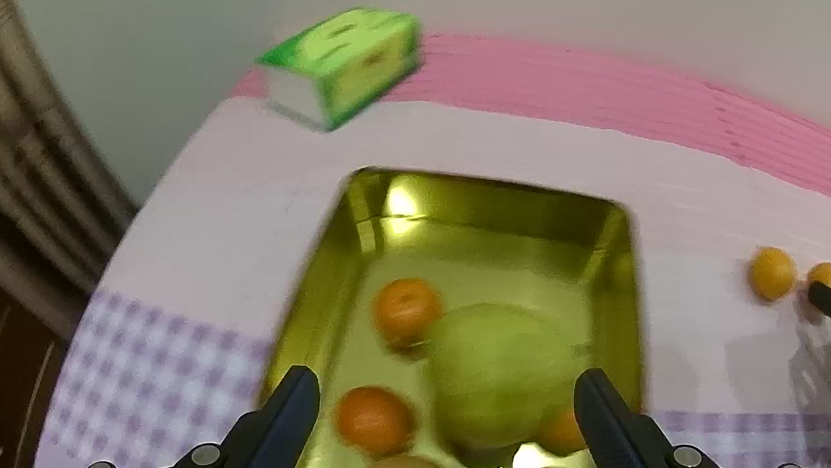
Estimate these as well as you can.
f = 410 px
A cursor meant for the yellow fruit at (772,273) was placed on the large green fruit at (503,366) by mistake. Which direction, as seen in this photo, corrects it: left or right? right
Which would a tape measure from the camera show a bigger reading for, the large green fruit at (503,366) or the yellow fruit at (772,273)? the yellow fruit
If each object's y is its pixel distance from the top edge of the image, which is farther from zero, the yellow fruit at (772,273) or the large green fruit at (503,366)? the large green fruit
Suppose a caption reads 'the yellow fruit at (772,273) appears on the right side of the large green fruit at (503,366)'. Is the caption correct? yes
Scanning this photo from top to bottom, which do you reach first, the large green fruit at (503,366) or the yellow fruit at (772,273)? the yellow fruit
